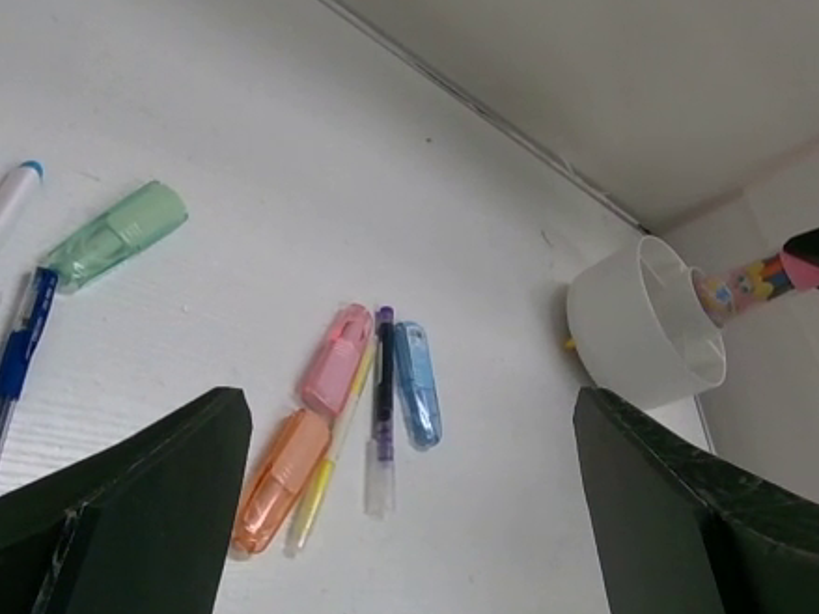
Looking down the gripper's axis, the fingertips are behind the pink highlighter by 15.3 cm.
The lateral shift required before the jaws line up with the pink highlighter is 5.6 cm left.
